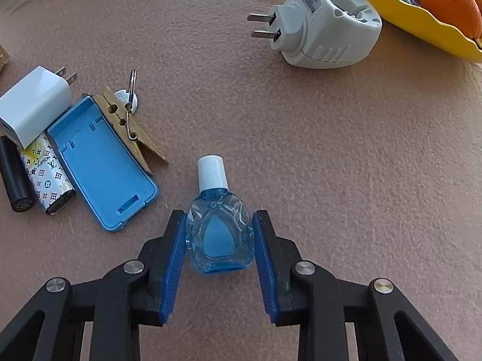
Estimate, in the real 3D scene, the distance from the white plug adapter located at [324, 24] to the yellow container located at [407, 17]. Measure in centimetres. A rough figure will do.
8 cm
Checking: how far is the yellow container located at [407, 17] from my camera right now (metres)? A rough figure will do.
0.13 m
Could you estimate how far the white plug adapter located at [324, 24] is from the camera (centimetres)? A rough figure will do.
12 cm
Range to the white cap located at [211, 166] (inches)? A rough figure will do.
5 in
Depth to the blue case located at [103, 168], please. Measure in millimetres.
132 mm
